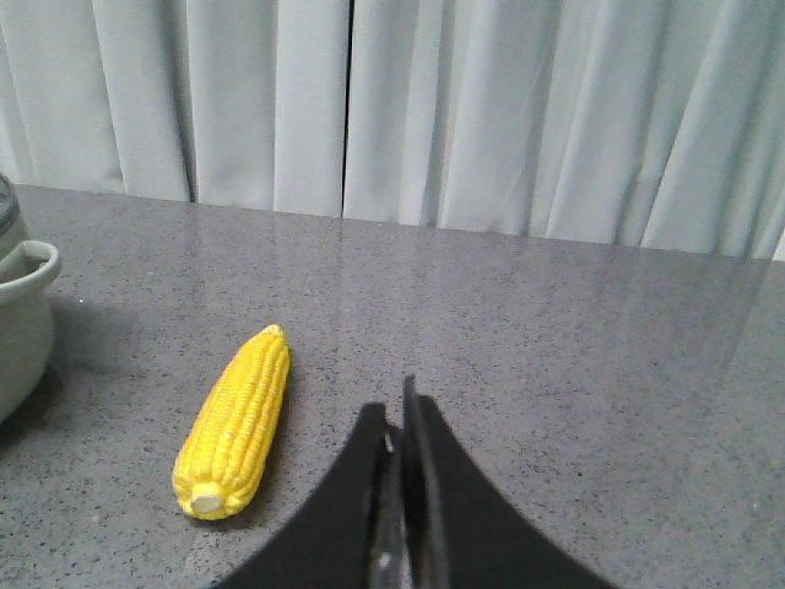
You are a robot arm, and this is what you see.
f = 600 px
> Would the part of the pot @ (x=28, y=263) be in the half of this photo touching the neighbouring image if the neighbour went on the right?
no
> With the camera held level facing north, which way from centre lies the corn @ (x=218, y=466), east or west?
west
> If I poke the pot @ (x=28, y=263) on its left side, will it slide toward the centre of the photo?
yes
